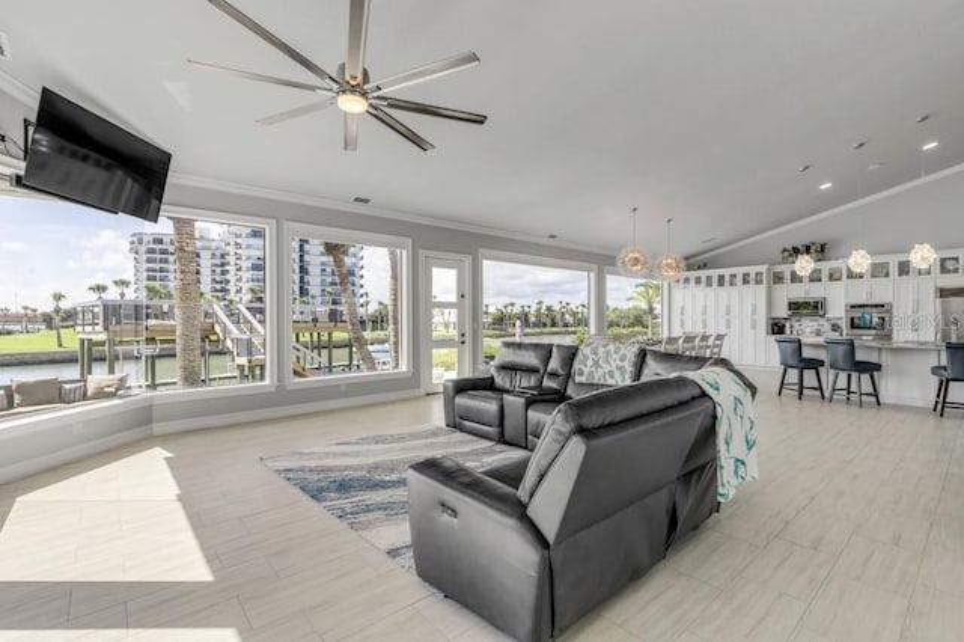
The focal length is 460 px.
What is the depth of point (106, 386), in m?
4.285
